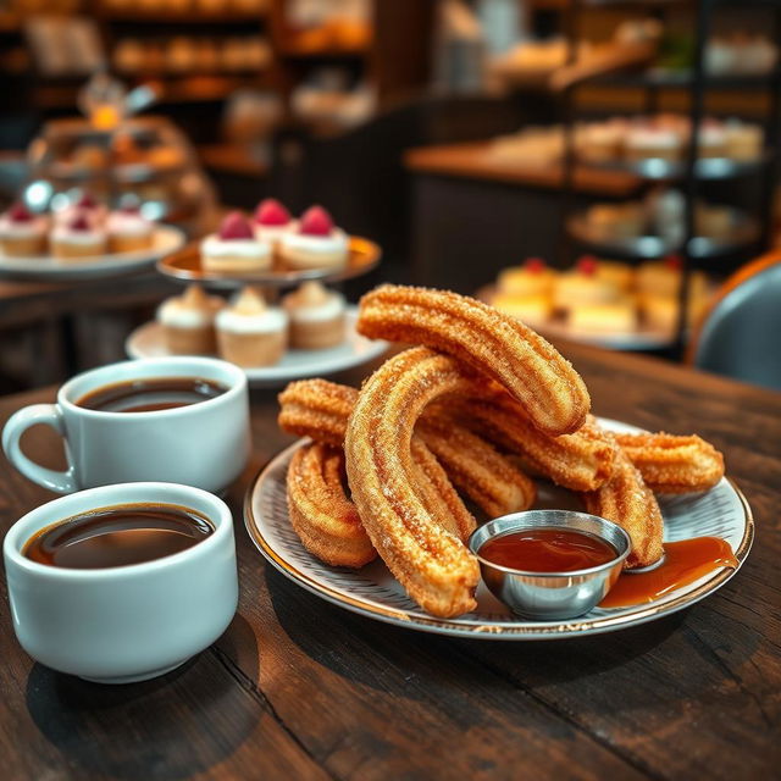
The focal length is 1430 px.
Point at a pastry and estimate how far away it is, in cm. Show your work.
Location: (482, 348)
Endpoints: (370, 292), (590, 404)
Span in the image = √((590 − 370)² + (404 − 292)²) = 247 px
True span ≈ 11.5 cm
Depth = focal length × true span / span in the image = 1430 × 11.5 / 247 = 66.6 cm
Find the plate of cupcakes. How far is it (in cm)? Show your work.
Location: (261, 333)
Endpoints: (137, 328), (386, 343)
Span in the image = √((386 − 137)² + (343 − 328)²) = 249 px
True span ≈ 16.5 cm
Depth = focal length × true span / span in the image = 1430 × 16.5 / 249 = 94.8 cm
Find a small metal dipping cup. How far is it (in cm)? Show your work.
Location: (550, 583)
Endpoints: (480, 568), (622, 565)
Span in the image = √((622 − 480)² + (568 − 565)²) = 142 px
True span ≈ 6.0 cm
Depth = focal length × true span / span in the image = 1430 × 6.0 / 142 = 60.4 cm
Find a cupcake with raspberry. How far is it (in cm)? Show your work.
Location: (315, 243)
Endpoints: (280, 249), (348, 238)
Span in the image = √((348 − 280)² + (249 − 238)²) = 69 px
True span ≈ 4.8 cm
Depth = focal length × true span / span in the image = 1430 × 4.8 / 69 = 99.5 cm
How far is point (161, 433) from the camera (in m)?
0.68
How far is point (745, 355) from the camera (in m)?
0.99
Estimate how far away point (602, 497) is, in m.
0.67
